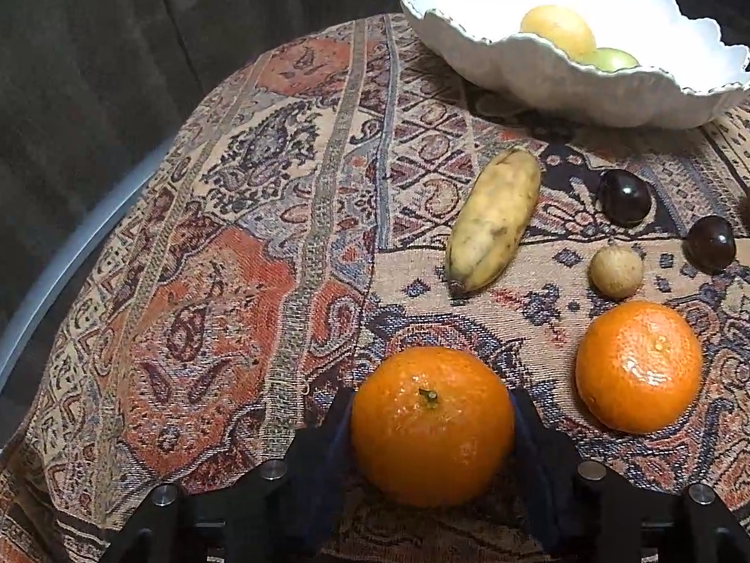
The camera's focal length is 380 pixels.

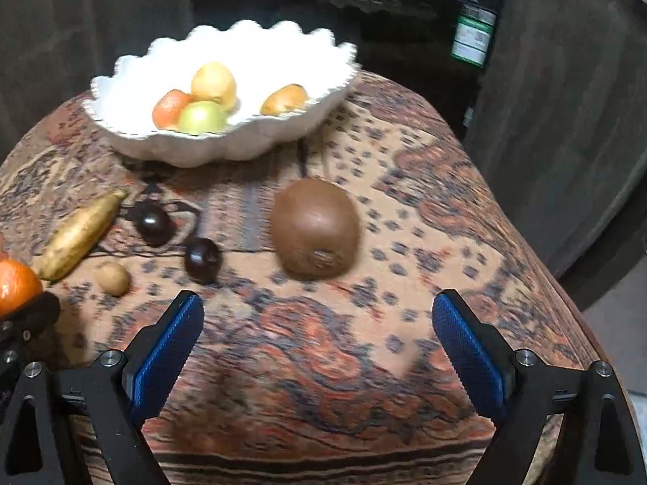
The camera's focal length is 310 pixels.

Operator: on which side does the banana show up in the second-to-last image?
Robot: Right
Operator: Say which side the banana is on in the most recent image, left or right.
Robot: Left
